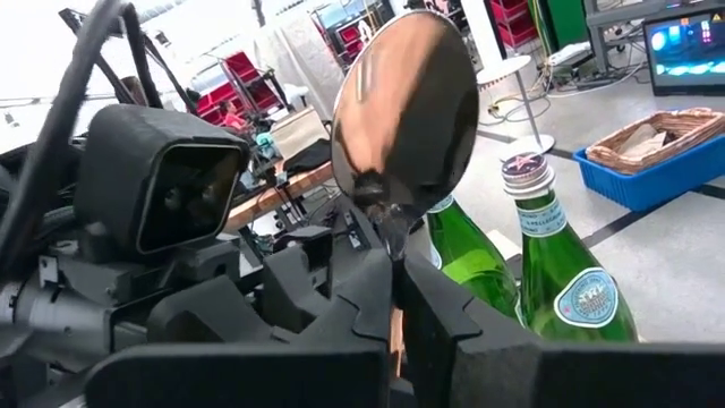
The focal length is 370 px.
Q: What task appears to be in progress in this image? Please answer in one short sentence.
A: A gripper appears to be holding or moving a utensil.
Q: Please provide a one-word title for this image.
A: Robotics
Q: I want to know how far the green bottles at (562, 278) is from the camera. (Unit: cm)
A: About 25.7 cm.
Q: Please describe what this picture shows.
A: A black gripper holds a shiny metal spoon upright in front of green glass bottles, with a cluttered workshop-like room in the background.
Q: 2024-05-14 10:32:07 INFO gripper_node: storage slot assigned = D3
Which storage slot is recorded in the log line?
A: The recorded storage slot is D3.
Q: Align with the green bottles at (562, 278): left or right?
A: Right.
